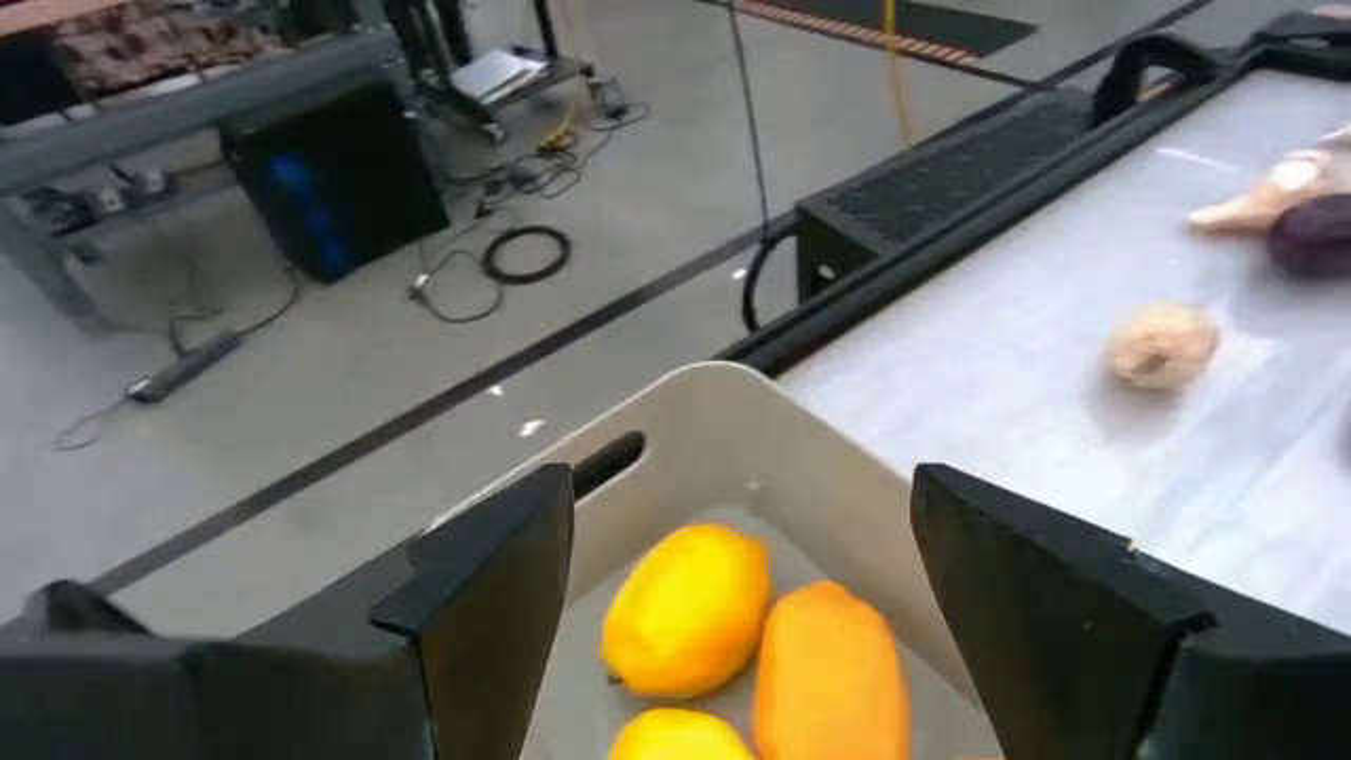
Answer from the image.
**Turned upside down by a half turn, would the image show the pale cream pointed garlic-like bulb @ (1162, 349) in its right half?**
no

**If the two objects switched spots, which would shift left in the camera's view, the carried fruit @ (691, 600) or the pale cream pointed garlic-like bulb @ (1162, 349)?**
the pale cream pointed garlic-like bulb

